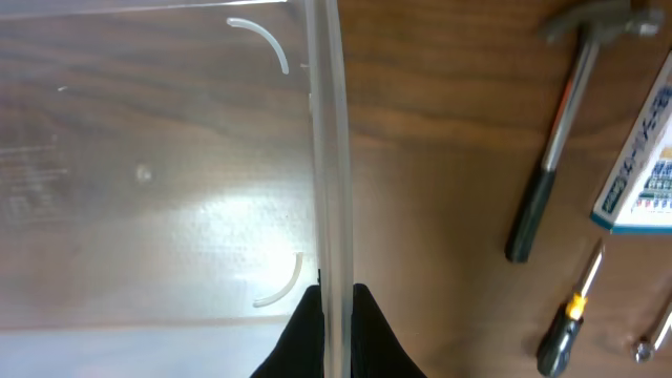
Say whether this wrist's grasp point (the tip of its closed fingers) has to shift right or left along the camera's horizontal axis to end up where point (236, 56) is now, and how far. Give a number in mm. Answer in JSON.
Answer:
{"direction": "left", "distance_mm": 54}

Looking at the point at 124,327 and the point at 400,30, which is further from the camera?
the point at 124,327

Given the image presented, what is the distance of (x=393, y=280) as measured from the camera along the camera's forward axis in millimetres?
276

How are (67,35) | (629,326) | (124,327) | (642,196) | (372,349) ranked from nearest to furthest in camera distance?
(372,349) < (67,35) < (642,196) < (124,327) < (629,326)

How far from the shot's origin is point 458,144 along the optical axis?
0.23 metres

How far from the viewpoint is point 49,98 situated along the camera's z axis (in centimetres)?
19.2

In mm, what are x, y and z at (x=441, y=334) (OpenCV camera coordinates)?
(99, 135, 310)

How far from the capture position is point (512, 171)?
24.1 centimetres

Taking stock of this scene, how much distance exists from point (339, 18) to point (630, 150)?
218 mm

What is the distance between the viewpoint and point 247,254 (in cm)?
25.1

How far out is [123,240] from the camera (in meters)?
0.24

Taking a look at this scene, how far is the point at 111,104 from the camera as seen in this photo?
196 millimetres

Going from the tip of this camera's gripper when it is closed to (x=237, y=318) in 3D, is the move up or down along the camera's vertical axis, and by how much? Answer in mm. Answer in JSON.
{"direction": "down", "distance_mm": 72}

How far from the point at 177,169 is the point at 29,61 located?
93 millimetres

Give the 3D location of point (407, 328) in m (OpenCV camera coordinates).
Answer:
(0.067, 0.125, 0.302)

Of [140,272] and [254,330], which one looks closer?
[140,272]

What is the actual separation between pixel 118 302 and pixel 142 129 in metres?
0.14

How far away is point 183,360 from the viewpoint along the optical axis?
0.965ft

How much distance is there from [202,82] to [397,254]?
0.597ft

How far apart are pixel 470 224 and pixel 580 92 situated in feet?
0.36

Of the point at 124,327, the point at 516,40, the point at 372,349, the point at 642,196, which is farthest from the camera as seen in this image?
the point at 124,327

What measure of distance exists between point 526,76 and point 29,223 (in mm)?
336

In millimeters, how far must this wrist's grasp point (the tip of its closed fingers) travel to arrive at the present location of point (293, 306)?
195

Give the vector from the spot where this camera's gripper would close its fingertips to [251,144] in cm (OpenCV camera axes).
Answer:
(-5.1, -6.2, 12.0)

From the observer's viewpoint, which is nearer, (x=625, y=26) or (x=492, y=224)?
(x=625, y=26)

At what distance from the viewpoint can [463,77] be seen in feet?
0.68

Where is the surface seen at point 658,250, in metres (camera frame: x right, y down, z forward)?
(0.279, 0.054, 0.289)
